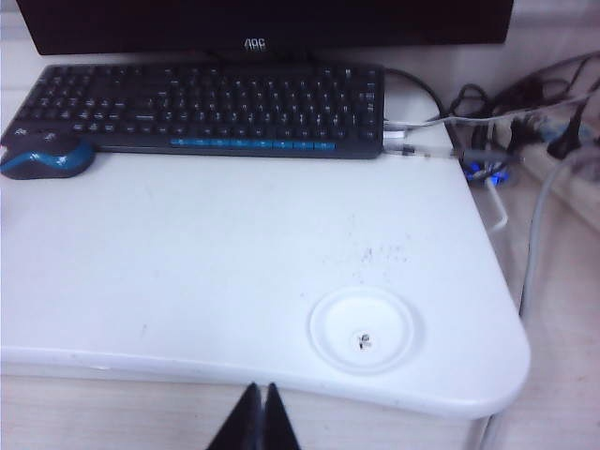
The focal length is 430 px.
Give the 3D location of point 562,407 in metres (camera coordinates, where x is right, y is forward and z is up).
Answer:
(0.180, 0.299, -0.129)

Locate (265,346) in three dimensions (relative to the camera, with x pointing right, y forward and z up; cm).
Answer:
(-2.6, 28.1, -8.1)

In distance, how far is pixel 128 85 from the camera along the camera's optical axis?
522mm

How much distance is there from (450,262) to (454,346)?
0.252ft

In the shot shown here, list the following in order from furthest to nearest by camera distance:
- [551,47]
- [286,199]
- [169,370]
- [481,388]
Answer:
[551,47] > [286,199] > [169,370] > [481,388]

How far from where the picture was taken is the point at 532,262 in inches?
14.65

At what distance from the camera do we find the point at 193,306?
311 mm

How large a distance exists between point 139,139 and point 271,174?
0.159 m

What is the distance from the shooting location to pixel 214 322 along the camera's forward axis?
0.299 m

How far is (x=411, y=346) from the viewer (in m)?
0.276

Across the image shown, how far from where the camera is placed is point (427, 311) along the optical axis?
11.69 inches

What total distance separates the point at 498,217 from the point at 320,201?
182 mm

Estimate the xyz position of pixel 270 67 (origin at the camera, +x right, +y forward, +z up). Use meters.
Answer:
(-0.042, 0.518, 0.189)

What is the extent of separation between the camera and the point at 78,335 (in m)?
0.296

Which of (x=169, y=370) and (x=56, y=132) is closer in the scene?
(x=169, y=370)

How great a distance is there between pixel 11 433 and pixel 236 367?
0.583 ft

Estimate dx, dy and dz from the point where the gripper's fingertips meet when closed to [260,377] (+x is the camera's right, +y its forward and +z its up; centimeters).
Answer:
(-1.9, 17.3, -5.9)

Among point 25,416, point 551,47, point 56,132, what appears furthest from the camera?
point 551,47

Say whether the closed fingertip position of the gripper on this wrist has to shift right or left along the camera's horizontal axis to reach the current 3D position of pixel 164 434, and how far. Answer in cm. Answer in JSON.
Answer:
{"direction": "left", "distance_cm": 8.8}

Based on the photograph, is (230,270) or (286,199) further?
(286,199)

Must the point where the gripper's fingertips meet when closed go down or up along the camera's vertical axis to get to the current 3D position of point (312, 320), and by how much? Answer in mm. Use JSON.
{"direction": "down", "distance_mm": 29}

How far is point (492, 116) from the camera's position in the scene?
22.43 inches

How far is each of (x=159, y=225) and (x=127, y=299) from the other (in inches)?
3.38

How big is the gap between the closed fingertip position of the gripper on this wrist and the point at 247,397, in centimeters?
0.7

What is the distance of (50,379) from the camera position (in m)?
0.329

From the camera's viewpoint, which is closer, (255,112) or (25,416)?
(25,416)

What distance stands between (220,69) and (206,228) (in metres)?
0.240
